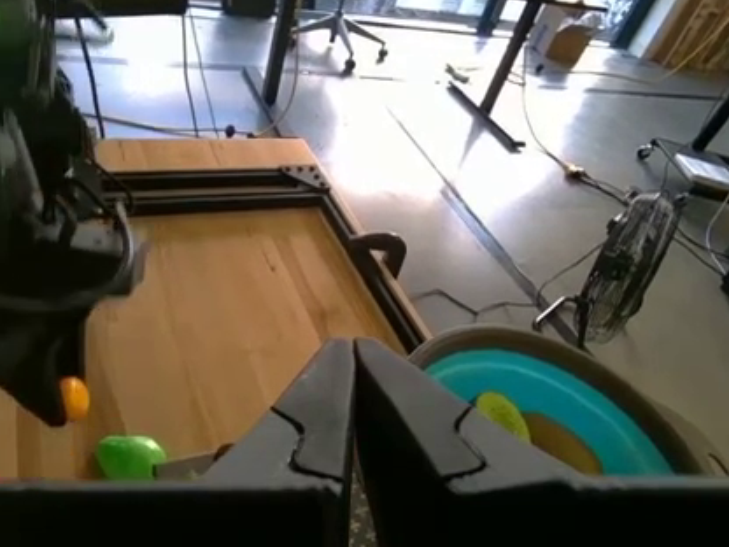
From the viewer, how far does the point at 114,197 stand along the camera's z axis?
689 millimetres

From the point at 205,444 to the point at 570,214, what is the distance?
2.710 meters

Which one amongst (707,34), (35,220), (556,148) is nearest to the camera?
(35,220)

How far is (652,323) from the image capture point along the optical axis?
2434 mm

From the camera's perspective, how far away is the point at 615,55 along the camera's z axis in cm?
540.2

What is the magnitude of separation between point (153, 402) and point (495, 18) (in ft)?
16.213

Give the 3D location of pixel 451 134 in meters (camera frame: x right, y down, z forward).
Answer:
(0.479, -0.786, 3.237)

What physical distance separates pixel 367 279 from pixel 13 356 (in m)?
0.494

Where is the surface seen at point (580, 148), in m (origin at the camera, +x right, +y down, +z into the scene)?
(1.300, -0.763, 3.559)

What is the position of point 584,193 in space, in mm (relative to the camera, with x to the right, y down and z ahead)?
(1163, -428, 3143)

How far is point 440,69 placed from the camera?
3947mm

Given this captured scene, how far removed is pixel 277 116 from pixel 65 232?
8.594 ft

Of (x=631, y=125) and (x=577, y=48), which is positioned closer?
(x=631, y=125)

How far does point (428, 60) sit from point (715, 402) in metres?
2.826

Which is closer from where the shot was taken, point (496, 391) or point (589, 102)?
point (496, 391)

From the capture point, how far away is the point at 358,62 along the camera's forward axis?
3649 millimetres

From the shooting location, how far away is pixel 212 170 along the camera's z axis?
795 mm

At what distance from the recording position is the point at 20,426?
46.1 centimetres

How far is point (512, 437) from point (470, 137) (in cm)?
334.7

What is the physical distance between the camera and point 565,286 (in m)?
2.427

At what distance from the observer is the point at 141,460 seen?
1.495 ft

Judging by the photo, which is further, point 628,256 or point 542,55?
point 542,55

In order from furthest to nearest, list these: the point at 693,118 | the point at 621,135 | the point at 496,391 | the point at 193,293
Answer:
1. the point at 693,118
2. the point at 621,135
3. the point at 193,293
4. the point at 496,391
